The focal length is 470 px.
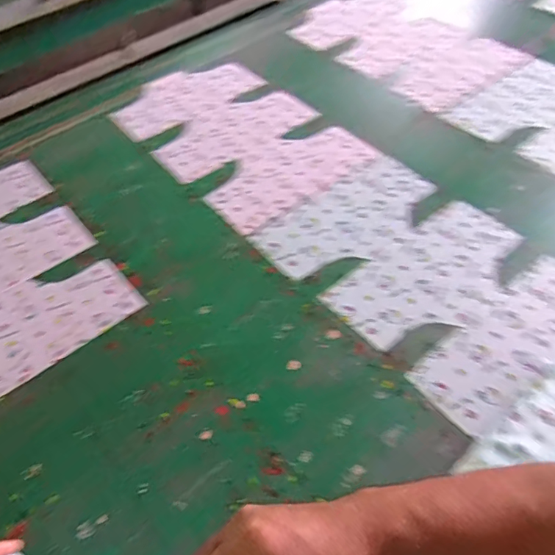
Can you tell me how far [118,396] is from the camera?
0.614 m

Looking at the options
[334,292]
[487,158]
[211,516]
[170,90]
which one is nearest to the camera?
[211,516]

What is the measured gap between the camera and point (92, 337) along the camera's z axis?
26.36 inches

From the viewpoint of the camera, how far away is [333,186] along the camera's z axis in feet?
2.912

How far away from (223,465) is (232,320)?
0.211 meters

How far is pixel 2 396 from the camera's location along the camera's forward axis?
600mm

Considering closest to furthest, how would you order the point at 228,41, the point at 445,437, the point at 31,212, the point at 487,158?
the point at 445,437 < the point at 31,212 < the point at 487,158 < the point at 228,41

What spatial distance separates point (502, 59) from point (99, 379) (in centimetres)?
115.8

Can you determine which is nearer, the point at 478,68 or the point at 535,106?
the point at 535,106

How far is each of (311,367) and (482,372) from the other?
0.742 feet

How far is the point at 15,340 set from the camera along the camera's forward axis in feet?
2.175

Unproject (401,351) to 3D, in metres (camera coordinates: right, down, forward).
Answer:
(0.169, 0.104, 0.669)

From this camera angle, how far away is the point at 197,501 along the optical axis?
52.8 centimetres

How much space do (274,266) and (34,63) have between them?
124.1cm

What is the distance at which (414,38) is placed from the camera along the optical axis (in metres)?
1.240

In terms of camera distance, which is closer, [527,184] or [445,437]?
[445,437]

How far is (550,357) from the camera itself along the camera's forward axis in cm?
67.3

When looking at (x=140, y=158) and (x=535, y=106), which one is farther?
(x=535, y=106)

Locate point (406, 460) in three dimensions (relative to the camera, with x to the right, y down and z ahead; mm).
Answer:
(153, 220, 572)

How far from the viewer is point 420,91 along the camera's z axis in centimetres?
109.2

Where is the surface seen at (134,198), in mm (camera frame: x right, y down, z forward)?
(-266, -144, 858)

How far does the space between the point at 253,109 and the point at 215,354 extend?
1.987 feet

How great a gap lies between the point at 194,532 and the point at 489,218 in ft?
2.233
